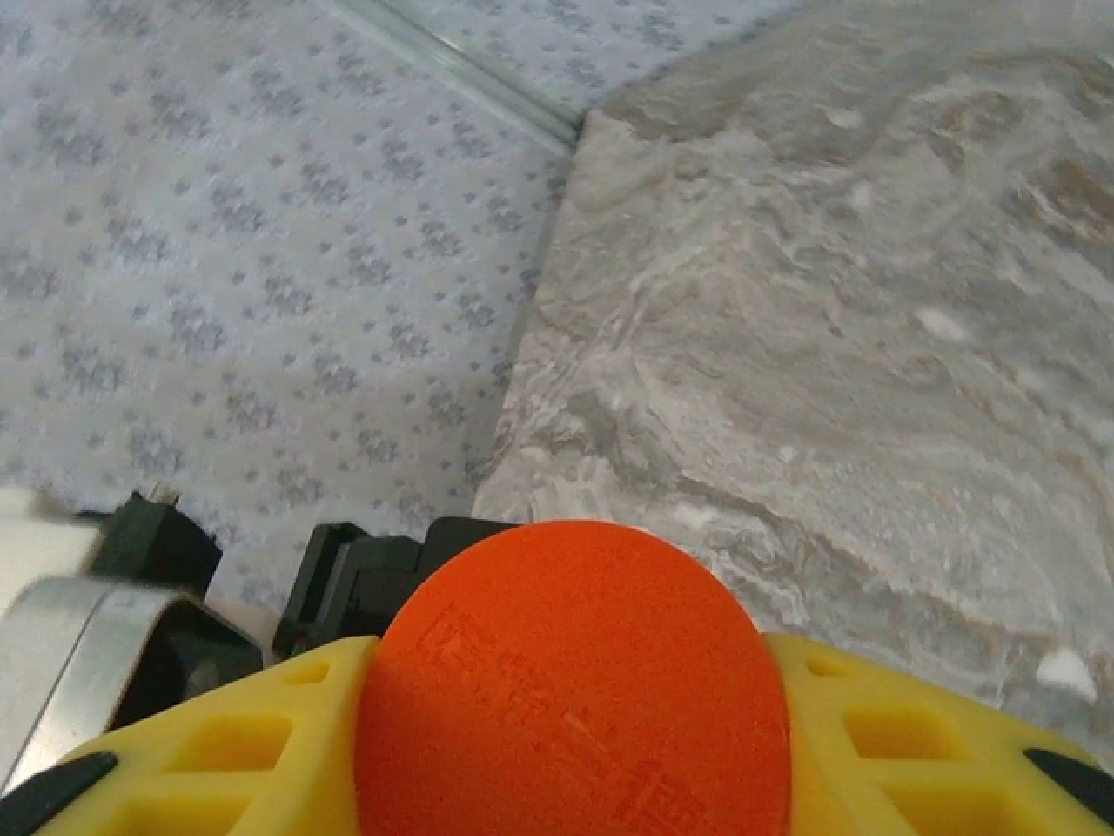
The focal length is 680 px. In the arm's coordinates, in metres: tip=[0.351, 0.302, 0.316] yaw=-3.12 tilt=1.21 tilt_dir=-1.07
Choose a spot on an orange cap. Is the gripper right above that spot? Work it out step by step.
Orange cap: pixel (570, 683)
Where the gripper would land: (567, 676)
Offset right in the picture ≈ 0.016 m
Offset up in the picture ≈ -0.004 m
Picture right, in the arm's axes = (cos(yaw), sin(yaw)) = (cos(-3.12), sin(-3.12)) = (-1.000, -0.022)
Picture up, in the arm's axes = (-sin(yaw), cos(yaw)) = (0.022, -1.000)
Move = offset right × picture right + offset up × picture up = 0.016 × (-1.000, -0.022) + (-0.004) × (0.022, -1.000) = (-0.016, 0.004) m
Target = tip + move = (0.351, 0.302) + (-0.016, 0.004) = (0.335, 0.306) m
Distance to move = √((-0.016)² + 0.004²) = 0.016 m
Lined up (within 0.02 m)? 0.016 < 0.02, so yes
